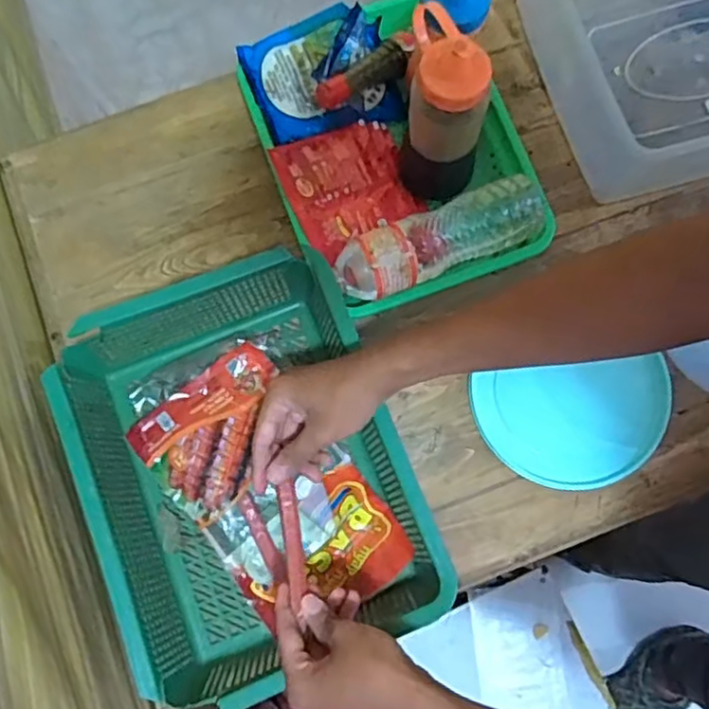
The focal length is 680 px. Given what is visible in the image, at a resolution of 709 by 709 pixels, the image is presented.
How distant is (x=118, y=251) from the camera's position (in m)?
0.71

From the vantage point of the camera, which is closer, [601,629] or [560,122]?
[560,122]

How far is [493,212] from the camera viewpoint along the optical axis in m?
0.65

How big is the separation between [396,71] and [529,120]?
0.15 metres

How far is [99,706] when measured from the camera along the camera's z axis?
0.53 meters

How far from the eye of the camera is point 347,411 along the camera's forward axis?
521mm

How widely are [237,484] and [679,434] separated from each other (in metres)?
0.43

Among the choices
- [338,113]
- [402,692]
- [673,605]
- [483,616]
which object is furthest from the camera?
[673,605]

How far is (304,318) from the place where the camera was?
0.69 metres

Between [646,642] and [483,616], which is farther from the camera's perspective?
[646,642]

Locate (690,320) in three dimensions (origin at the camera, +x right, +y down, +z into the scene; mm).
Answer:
(214, -21, 433)

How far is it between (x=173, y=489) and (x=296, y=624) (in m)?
0.20

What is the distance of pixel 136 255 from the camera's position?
70.8 cm

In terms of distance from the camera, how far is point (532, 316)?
461mm

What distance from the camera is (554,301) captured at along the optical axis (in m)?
0.45

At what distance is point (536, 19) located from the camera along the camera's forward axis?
2.344 ft

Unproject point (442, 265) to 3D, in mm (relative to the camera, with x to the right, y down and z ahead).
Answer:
(85, -86, 657)

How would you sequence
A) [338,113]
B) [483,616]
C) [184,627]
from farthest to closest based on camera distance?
1. [483,616]
2. [338,113]
3. [184,627]

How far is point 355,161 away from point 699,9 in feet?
1.38

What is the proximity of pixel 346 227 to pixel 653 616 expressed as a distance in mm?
1082

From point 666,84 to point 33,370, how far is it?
0.72m

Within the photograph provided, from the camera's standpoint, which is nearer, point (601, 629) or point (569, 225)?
point (569, 225)

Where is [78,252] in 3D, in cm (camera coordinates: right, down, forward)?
(-28.9, -10.7, 71.0)
